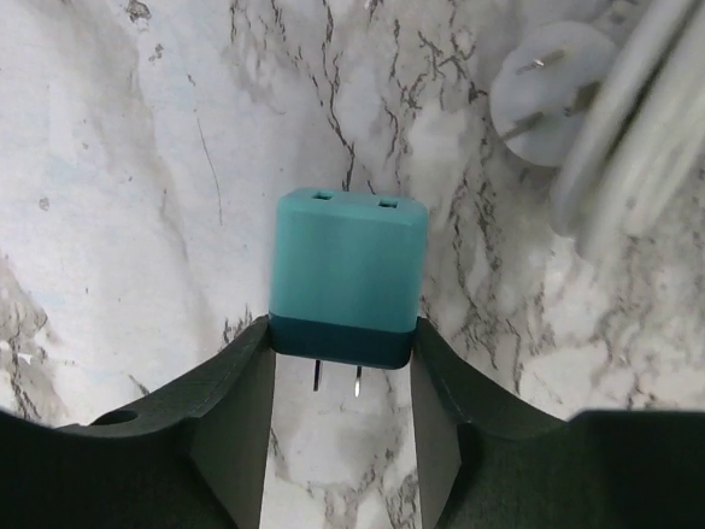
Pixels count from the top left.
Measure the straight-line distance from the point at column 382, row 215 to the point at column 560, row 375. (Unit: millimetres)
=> 97
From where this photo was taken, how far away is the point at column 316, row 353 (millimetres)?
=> 132
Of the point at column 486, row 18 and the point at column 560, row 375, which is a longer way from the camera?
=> point at column 560, row 375
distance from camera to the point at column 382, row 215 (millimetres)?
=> 120
